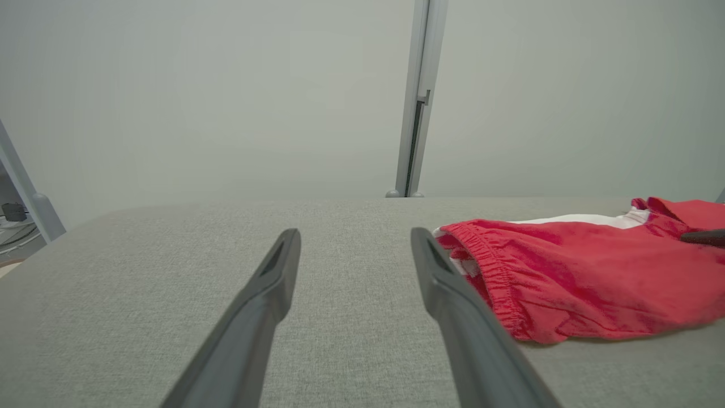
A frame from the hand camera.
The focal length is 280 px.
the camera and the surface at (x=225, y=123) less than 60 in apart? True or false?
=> true
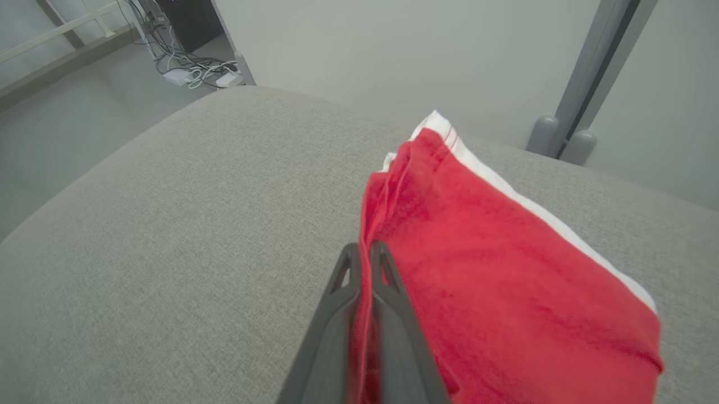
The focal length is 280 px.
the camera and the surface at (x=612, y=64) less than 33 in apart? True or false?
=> true
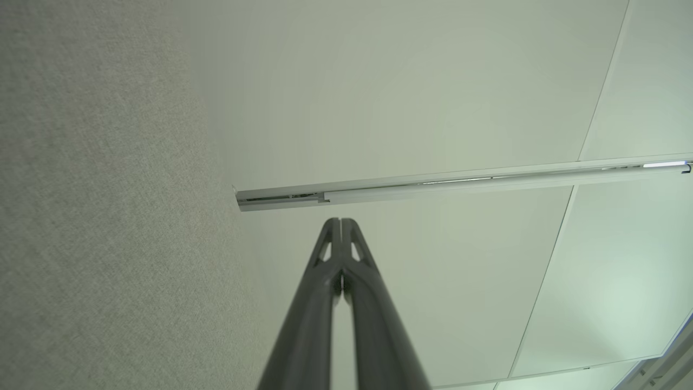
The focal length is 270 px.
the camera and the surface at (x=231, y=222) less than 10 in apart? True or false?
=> false
